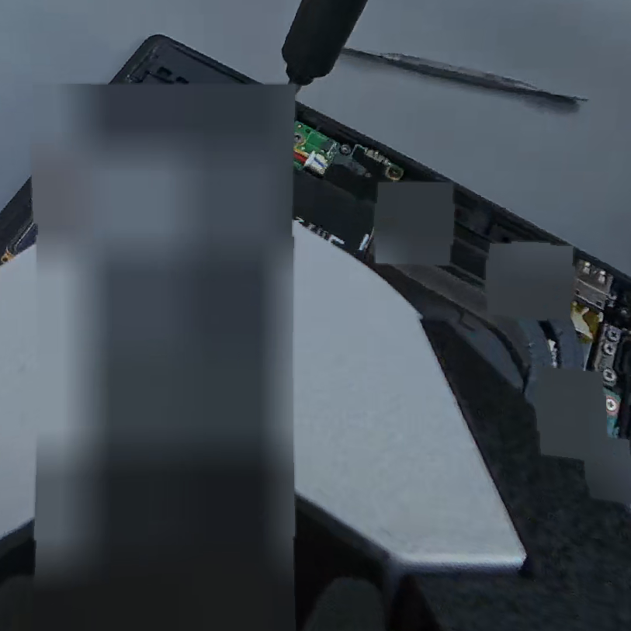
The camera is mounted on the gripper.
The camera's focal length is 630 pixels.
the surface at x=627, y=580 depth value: 7.0 cm
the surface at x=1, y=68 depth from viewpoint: 21.1 cm
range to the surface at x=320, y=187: 22.4 cm
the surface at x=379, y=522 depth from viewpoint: 7.0 cm
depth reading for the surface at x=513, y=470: 7.9 cm
